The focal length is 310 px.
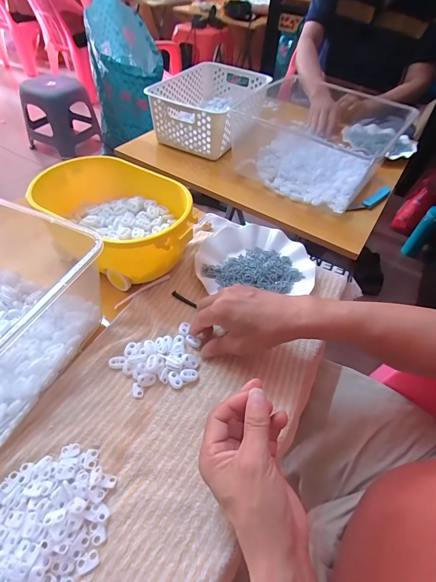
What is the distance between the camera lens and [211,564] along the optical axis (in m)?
0.277

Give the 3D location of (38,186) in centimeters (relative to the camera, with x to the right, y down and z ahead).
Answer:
(-28.7, -16.6, 49.8)

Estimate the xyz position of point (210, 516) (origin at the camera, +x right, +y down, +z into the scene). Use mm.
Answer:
(-7, 215, 299)

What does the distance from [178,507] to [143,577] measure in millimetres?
56

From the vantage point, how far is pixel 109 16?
3.771ft

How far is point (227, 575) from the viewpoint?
0.901ft

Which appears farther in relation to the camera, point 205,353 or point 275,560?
point 205,353

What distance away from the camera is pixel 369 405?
1.404ft

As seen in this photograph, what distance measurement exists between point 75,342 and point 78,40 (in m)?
2.244

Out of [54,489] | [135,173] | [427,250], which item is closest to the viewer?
[54,489]

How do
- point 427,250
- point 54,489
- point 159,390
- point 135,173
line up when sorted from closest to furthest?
point 54,489, point 159,390, point 135,173, point 427,250

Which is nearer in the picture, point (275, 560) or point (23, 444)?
point (275, 560)

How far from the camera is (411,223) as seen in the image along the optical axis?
4.403 feet

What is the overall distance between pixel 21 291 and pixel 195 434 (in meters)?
0.301

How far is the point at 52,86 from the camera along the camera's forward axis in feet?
5.197

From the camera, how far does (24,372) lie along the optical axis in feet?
1.133

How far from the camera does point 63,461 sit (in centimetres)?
31.5

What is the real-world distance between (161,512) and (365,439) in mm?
271

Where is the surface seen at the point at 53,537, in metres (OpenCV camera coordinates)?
(-0.144, 0.216, 0.274)

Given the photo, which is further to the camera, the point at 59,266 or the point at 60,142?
the point at 60,142

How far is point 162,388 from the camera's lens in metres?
0.373

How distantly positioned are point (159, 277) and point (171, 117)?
419 millimetres

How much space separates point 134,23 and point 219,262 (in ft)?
3.778
